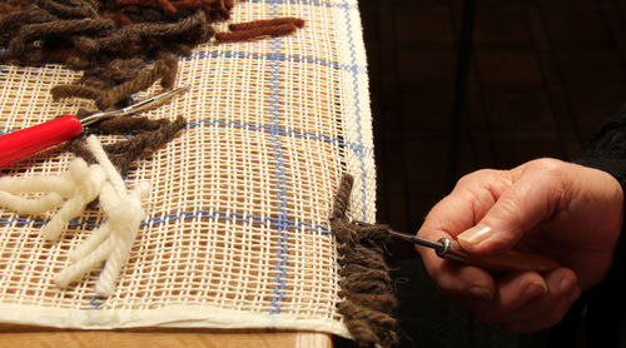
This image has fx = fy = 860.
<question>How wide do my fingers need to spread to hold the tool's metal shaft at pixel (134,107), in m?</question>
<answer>Approximately 0.005 meters.</answer>
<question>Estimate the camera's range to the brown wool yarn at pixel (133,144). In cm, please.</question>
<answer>Approximately 51.2 centimeters.</answer>
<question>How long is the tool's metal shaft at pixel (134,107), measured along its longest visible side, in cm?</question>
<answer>Approximately 7.1 centimeters.</answer>
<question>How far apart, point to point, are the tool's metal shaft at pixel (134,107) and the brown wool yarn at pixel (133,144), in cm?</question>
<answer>Approximately 3.5 centimeters.</answer>
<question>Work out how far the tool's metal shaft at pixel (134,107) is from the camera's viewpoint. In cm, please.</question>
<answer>Approximately 53.6 centimeters.</answer>
